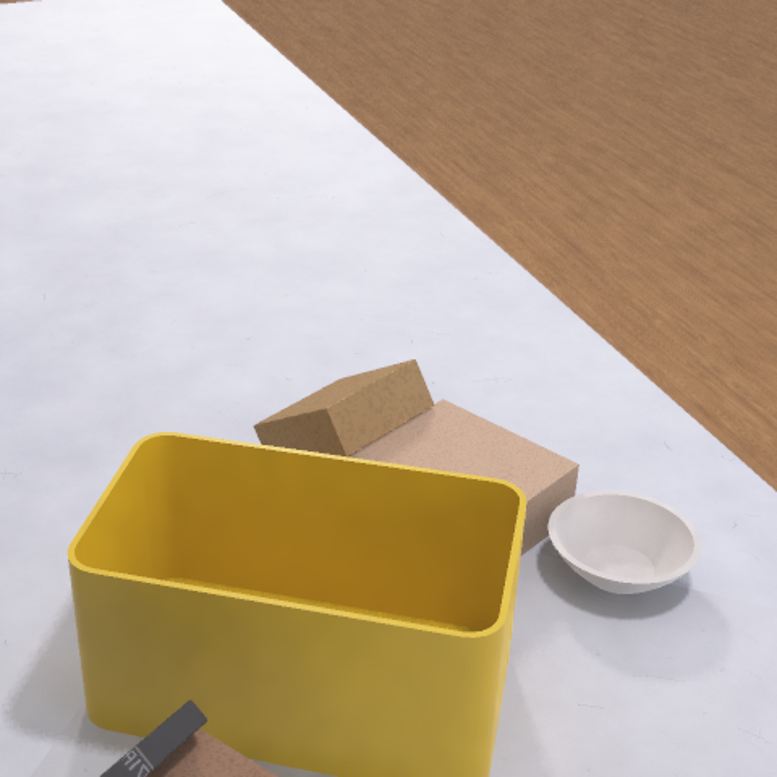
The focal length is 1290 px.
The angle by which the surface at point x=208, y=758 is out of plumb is 90 deg.
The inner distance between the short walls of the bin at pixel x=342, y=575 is 0.187 m.
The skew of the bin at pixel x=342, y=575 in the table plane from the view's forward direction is 80 deg.
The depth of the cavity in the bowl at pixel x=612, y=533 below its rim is 0.022 m.
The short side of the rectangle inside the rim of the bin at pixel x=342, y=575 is 0.107 m.
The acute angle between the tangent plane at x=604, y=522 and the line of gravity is 41 deg.
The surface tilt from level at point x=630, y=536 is 46 deg.
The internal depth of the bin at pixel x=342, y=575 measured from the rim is 0.093 m.
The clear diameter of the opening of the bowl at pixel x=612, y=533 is 0.072 m.
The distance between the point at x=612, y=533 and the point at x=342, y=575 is 0.162 m.
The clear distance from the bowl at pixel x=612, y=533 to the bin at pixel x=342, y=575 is 0.048 m.
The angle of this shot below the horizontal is 32 deg.
